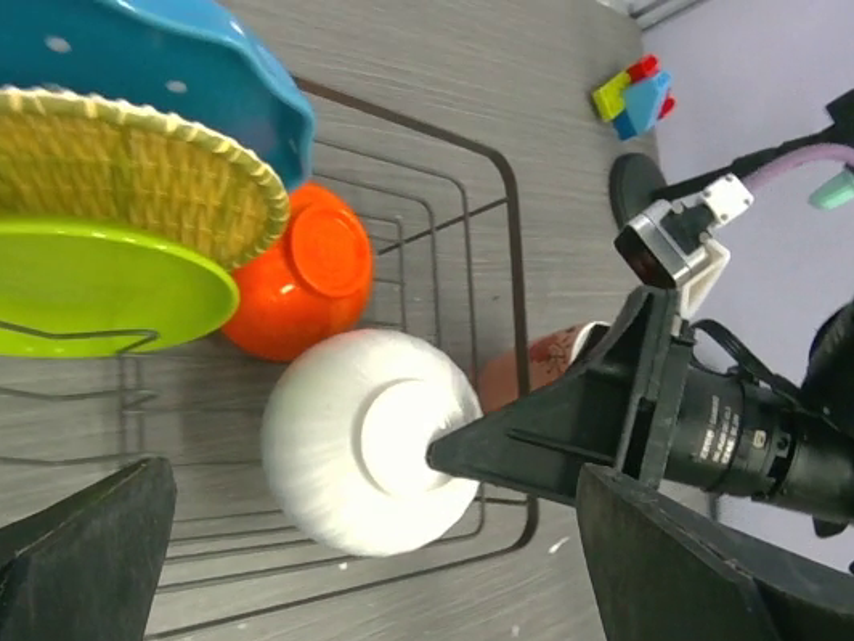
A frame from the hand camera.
Operator: Is the orange bowl located at 307,280 at a distance of less than 54cm from the tips of the gripper fingers?
Robot: yes
Operator: Give the straight-line distance between the white bowl located at 373,392 and the tool tip. [cm] Roughly is fine. Digits only.
Robot: 17
Operator: In which direction and by how much should the end effector translate sideways to align with the blue dotted scalloped plate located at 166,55? [cm] Roughly is fine. Digits only. Use signs: + is right.
Robot: -7
Operator: Figure out whether the cup located at 553,352 lies left or right of the hand.
Robot: right
